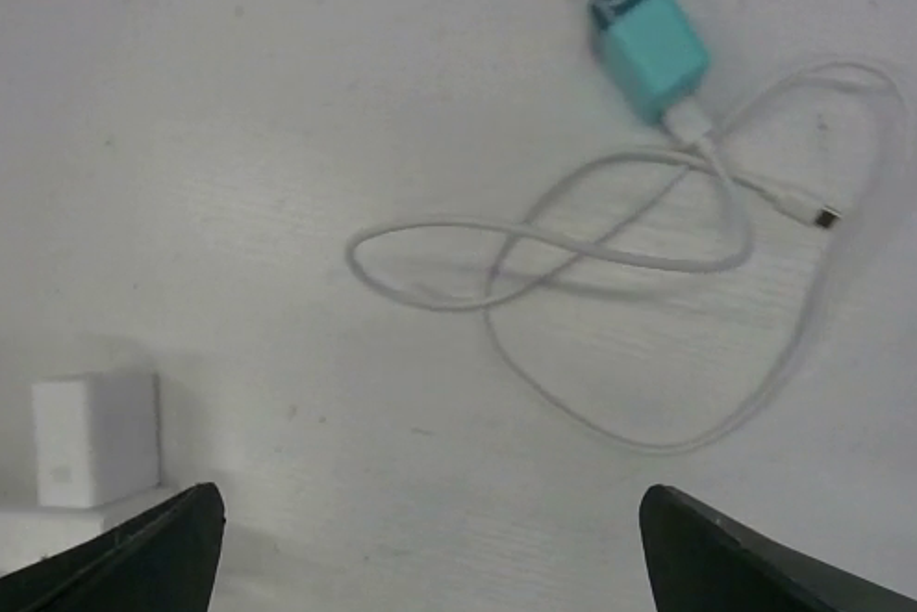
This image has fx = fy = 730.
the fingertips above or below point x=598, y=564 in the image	above
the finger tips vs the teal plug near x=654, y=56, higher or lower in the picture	lower
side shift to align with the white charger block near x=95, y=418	left: 0.15 m
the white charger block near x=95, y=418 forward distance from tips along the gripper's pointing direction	0.12 m
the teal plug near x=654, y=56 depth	0.26 m
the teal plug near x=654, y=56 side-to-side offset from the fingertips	right: 0.08 m
